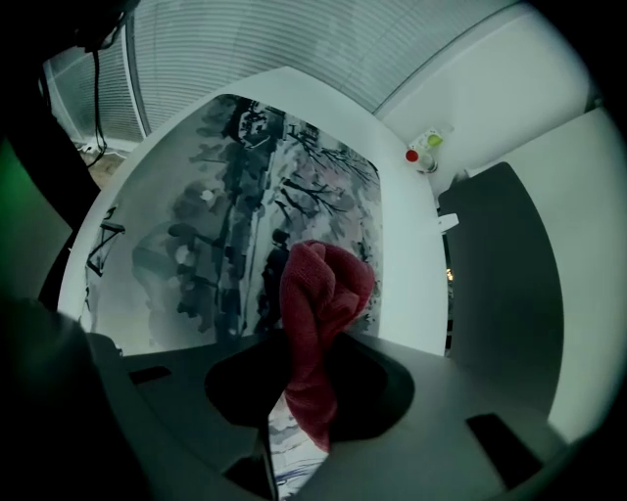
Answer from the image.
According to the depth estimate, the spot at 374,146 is 0.28 metres from the camera.
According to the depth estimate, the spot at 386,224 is 0.21 metres from the camera.
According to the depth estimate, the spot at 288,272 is 0.09 metres from the camera.
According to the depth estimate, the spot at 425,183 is 0.39 metres from the camera.
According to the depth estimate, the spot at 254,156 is 0.14 metres from the camera.
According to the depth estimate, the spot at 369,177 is 0.22 metres from the camera.
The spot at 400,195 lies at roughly 0.26 metres from the camera.
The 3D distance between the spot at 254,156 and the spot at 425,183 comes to 0.51 metres.
